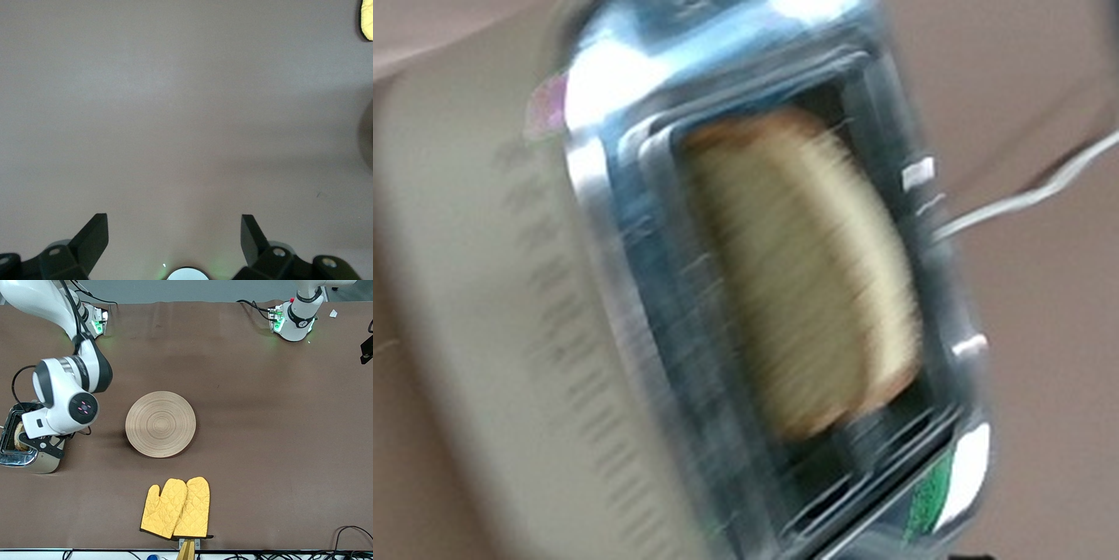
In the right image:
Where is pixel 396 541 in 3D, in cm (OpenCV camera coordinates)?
(-15.1, 11.2, 41.1)

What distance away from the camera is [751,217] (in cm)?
30.0

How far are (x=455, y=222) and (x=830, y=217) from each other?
0.482 ft

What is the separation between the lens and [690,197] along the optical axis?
0.301m

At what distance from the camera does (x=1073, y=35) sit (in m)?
0.788

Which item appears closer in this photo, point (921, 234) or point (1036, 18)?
point (921, 234)

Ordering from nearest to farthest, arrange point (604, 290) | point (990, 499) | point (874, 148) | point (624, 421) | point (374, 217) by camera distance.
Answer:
point (604, 290) → point (624, 421) → point (874, 148) → point (374, 217) → point (990, 499)

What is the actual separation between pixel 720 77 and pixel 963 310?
0.155 meters

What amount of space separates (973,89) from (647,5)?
0.457m

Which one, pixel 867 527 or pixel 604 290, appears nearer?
pixel 604 290

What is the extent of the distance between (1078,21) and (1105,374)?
298mm

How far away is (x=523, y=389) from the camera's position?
358 mm

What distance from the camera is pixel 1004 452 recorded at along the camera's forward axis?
70.8 centimetres

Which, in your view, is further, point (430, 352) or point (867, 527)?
point (430, 352)

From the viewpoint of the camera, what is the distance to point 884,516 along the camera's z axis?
1.166 feet

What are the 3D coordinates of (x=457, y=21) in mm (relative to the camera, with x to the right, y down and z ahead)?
(-134, -120, 432)

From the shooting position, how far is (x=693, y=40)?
29.4 centimetres

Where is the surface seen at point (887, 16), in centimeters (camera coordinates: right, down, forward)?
(9.5, -17.8, 63.3)

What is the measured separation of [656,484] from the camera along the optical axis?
309 millimetres

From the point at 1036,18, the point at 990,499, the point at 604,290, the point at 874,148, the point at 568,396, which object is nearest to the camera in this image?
the point at 604,290

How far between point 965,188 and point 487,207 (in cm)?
43.9

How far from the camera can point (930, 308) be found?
0.378m

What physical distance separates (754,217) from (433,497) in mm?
220
